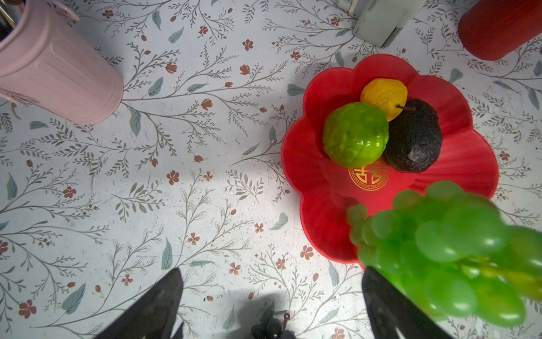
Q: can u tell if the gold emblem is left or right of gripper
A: right
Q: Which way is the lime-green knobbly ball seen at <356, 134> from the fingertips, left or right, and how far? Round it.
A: right 9 cm
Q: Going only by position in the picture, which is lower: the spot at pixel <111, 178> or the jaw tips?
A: the jaw tips
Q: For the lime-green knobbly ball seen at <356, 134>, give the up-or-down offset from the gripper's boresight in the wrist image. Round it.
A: up 3 cm
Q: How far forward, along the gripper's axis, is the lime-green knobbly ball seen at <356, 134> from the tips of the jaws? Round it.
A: about 13 cm
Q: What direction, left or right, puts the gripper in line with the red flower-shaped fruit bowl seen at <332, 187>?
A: right
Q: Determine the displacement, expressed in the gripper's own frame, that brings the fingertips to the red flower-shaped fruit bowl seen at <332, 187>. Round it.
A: right 9 cm, then down 5 cm, then forward 16 cm
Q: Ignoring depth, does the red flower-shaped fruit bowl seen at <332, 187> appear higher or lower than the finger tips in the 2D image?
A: higher
